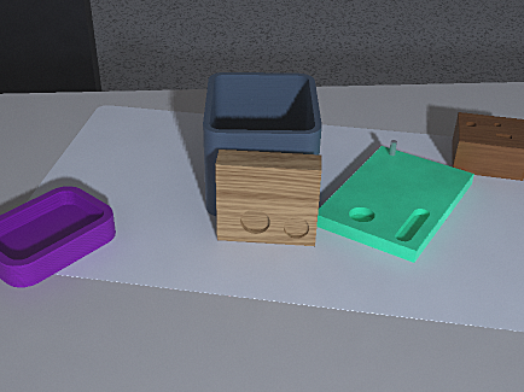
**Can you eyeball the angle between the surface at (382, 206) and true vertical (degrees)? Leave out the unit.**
90

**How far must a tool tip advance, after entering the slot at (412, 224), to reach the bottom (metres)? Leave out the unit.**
0.006

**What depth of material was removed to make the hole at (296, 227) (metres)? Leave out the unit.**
0.004

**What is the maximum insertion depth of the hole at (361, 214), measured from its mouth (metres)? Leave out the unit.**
0.007

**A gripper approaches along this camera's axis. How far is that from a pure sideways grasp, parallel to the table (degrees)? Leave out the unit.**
34

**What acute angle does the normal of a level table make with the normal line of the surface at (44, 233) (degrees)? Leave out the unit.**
0

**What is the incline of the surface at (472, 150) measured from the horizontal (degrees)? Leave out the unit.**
89

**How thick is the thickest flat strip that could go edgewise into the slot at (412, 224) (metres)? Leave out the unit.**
0.013

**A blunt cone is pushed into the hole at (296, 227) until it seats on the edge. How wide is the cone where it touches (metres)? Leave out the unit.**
0.020

